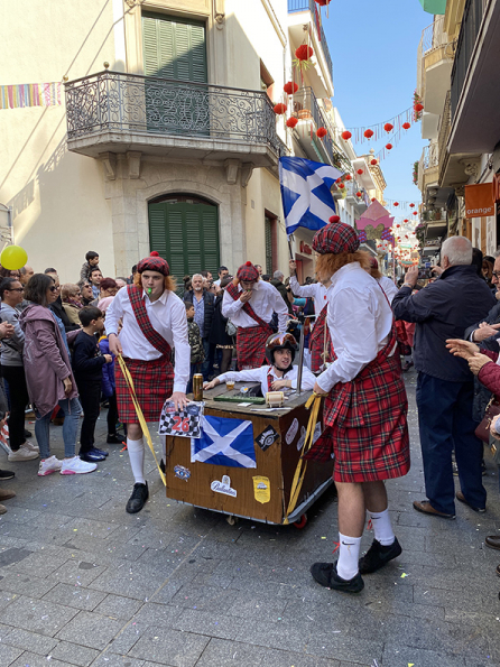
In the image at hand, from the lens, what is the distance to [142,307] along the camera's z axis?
152 inches

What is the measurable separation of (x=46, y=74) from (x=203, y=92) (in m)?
3.75

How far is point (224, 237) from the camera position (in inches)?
517

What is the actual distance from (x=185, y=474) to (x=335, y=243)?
1968 mm

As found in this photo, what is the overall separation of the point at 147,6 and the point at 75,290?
358 inches

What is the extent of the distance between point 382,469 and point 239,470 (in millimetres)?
1015

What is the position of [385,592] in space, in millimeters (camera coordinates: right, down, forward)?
(765, 1466, 2776)

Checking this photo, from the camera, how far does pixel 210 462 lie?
3.39m

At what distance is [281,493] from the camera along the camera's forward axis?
316cm

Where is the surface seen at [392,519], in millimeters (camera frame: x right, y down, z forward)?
(1060, 1380, 3637)

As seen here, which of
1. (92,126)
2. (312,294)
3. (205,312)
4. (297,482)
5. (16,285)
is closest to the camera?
(297,482)

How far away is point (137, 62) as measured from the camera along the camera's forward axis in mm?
11953

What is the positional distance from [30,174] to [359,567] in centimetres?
1213

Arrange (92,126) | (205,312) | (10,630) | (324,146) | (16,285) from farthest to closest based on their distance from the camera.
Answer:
1. (324,146)
2. (92,126)
3. (205,312)
4. (16,285)
5. (10,630)

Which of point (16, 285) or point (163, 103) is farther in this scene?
point (163, 103)

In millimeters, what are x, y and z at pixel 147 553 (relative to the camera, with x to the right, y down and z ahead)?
(-682, 1460, 3260)

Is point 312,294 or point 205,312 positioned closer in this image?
point 312,294

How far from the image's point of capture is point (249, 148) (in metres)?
12.4

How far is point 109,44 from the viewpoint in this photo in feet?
38.1

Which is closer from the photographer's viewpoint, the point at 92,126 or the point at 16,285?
the point at 16,285

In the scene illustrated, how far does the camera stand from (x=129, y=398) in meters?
3.94

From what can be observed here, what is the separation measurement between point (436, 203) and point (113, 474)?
23.5 m

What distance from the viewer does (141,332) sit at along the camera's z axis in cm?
393
